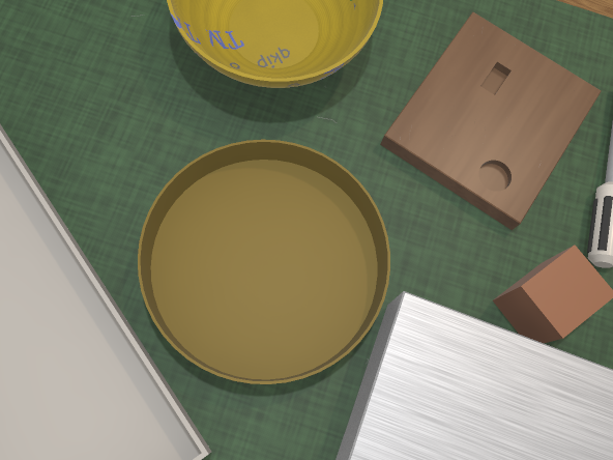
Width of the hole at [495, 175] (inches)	0.7
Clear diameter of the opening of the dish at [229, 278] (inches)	4.5
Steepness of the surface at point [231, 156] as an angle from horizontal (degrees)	84
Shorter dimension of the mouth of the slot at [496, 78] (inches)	0.4
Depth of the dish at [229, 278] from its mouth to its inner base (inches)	0.7
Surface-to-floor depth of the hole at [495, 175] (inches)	0.2
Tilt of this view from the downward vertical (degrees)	17
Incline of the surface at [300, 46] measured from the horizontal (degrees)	0
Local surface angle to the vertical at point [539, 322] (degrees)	0
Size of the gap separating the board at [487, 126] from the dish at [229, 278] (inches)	1.3
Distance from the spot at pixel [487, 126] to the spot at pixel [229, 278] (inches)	6.1
